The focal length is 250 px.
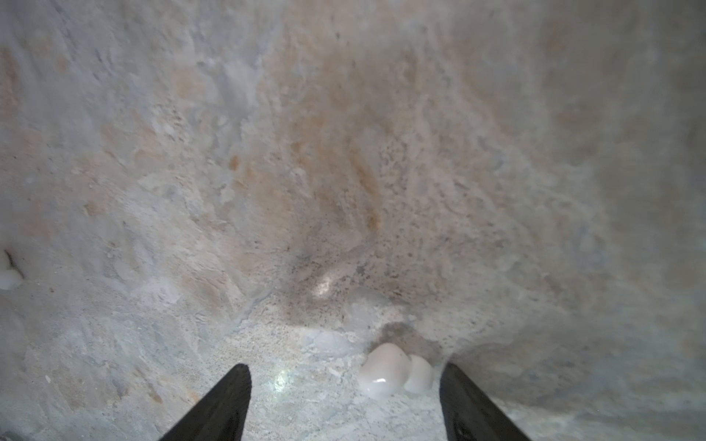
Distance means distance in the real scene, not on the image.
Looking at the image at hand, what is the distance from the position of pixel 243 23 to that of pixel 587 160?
104 millimetres

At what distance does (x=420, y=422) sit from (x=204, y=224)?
0.403ft

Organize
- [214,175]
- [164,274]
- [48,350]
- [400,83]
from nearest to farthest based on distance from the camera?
[400,83]
[214,175]
[164,274]
[48,350]

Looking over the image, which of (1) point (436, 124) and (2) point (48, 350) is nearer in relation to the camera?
(1) point (436, 124)

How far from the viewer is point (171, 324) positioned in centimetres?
13.7

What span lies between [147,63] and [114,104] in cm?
2.5

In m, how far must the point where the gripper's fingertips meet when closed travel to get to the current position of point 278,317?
0.04

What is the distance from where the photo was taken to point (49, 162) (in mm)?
123

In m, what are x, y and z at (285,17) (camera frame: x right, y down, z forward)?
(-0.017, -0.059, 0.073)

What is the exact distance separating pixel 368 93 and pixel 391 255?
49 millimetres

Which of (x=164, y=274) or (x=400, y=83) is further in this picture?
(x=164, y=274)

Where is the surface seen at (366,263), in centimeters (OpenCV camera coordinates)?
(0.9, 1.0, 9.0)

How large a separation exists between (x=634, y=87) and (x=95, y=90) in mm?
174

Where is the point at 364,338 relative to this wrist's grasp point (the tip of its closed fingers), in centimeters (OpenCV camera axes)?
(0.9, -1.1, 0.6)

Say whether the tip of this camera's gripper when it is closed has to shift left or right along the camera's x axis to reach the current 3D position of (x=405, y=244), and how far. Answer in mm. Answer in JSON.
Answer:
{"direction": "right", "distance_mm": 21}

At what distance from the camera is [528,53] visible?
2.36 inches

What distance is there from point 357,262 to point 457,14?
0.07 metres

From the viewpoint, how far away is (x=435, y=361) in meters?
0.10

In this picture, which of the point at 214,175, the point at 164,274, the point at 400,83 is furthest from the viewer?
the point at 164,274

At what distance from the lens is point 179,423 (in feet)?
0.22

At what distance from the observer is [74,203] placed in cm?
12.7

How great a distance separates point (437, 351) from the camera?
0.306 feet

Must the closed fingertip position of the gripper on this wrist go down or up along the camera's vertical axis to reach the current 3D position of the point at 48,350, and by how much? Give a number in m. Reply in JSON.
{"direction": "down", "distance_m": 0.036}

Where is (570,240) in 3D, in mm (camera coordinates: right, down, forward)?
(65, 2, 70)

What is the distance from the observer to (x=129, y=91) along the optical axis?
0.10 m

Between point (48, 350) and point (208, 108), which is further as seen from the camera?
point (48, 350)

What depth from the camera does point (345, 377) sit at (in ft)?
0.36
